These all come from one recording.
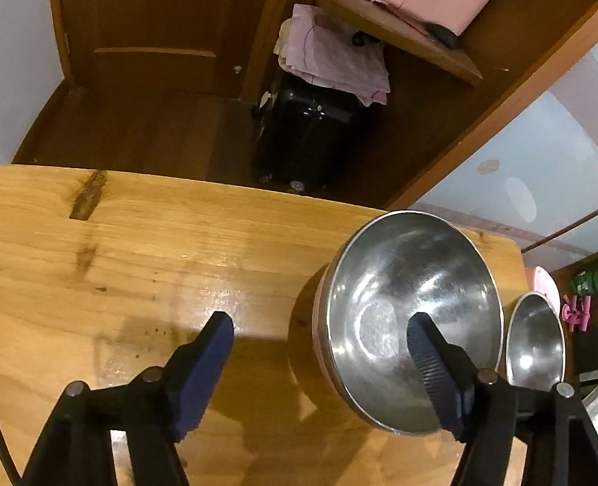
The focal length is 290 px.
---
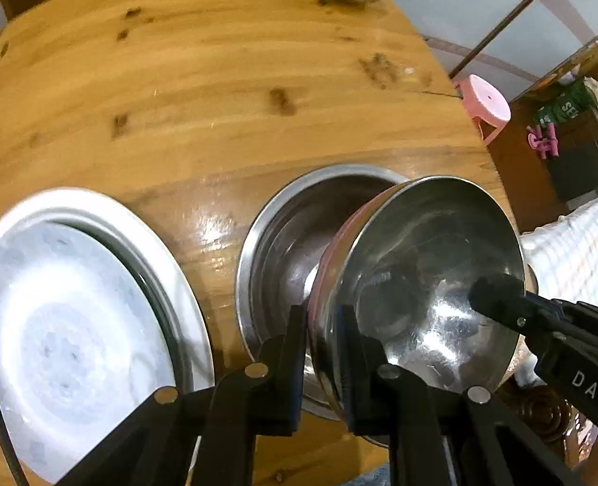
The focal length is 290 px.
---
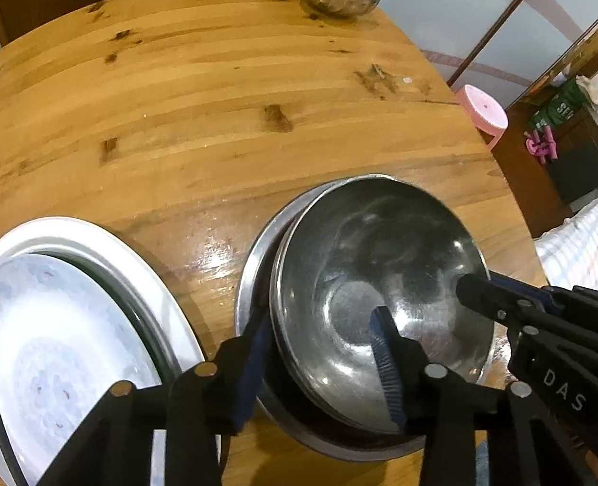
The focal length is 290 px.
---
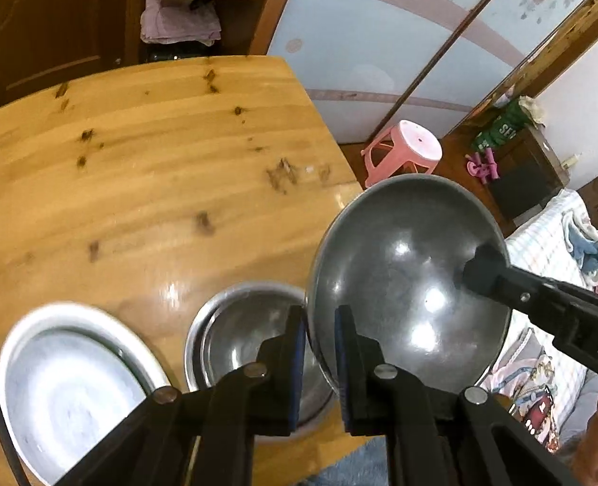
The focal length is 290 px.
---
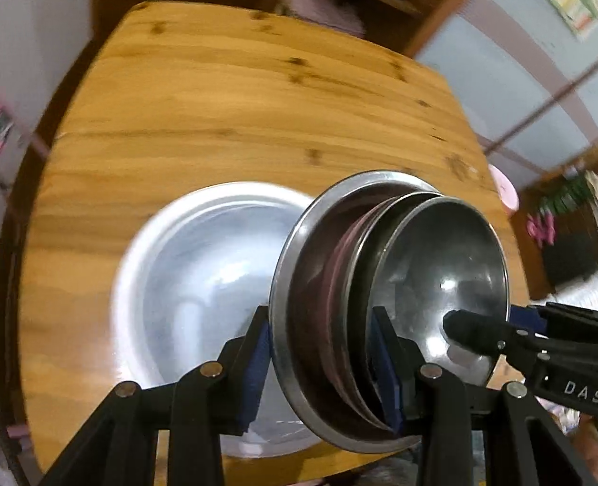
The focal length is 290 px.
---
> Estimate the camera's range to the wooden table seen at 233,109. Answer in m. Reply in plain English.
The camera is separated from the wooden table seen at 233,109 by 0.299 m.
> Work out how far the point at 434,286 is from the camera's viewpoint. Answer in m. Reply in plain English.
The point at 434,286 sits 0.161 m from the camera.
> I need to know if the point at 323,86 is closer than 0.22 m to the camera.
no
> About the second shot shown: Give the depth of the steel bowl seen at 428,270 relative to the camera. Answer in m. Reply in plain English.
The z-distance from the camera to the steel bowl seen at 428,270 is 0.152 m.
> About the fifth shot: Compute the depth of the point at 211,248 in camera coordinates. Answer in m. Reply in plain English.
From the lens, the point at 211,248 is about 0.226 m away.
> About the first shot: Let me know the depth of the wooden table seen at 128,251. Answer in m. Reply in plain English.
The estimated depth of the wooden table seen at 128,251 from the camera is 0.166 m.
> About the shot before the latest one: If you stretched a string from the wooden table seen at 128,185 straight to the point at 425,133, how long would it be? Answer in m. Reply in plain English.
The estimated distance from the point at 425,133 to the wooden table seen at 128,185 is 1.305 m.
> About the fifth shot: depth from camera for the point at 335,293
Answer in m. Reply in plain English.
From the lens, the point at 335,293 is about 0.108 m away.
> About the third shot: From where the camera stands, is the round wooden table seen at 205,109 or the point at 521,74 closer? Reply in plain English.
Comparing the round wooden table seen at 205,109 with the point at 521,74, the nearer to the camera is the round wooden table seen at 205,109.
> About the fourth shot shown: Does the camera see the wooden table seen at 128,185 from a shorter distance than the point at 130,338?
no
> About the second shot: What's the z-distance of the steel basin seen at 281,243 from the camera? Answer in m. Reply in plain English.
The image puts the steel basin seen at 281,243 at a depth of 0.169 m.
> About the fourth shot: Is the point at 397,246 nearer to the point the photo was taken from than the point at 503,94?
yes
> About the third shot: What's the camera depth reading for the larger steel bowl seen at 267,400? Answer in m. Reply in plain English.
The larger steel bowl seen at 267,400 is at a depth of 0.115 m.
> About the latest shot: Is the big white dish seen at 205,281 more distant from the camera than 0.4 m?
no
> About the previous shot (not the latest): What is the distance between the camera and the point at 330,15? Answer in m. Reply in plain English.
Looking through the camera, the point at 330,15 is about 0.665 m away.
